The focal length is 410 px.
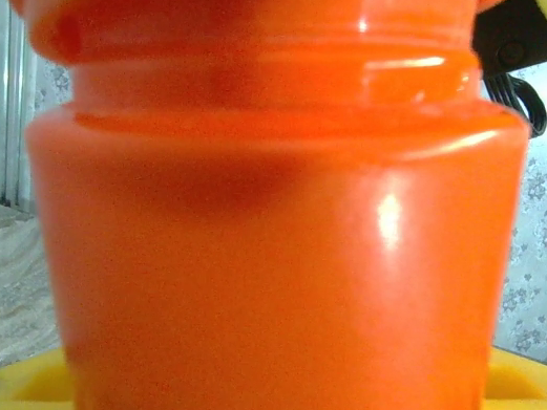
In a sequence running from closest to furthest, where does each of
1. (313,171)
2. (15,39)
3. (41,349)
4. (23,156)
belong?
1. (313,171)
2. (41,349)
3. (15,39)
4. (23,156)

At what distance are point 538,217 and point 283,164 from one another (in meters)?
0.710

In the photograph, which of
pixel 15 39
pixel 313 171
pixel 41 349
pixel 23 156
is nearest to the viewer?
pixel 313 171

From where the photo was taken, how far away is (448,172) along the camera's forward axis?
0.152ft

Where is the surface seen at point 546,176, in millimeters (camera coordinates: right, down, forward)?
(402, -42, 600)

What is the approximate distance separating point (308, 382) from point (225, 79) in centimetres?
3.5

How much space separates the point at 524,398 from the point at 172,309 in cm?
5.6

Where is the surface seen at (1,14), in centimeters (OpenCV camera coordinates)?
(-40.2, -28.2, 59.2)

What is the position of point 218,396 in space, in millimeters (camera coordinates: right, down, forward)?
(-6, 22, 49)

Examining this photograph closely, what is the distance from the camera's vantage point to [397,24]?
4.6 centimetres

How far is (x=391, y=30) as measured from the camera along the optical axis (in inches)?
1.82

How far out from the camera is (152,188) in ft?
0.146

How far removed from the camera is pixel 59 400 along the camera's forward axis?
69 mm

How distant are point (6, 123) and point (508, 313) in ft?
2.930

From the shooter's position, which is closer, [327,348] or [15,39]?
[327,348]

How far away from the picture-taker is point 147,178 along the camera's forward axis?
44 mm

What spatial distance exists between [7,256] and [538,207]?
781mm

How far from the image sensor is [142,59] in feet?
0.152

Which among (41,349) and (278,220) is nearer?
(278,220)

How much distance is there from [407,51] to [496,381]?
0.184 feet

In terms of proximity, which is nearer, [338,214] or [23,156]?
[338,214]

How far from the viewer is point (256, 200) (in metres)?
0.043

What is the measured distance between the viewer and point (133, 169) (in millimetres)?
44
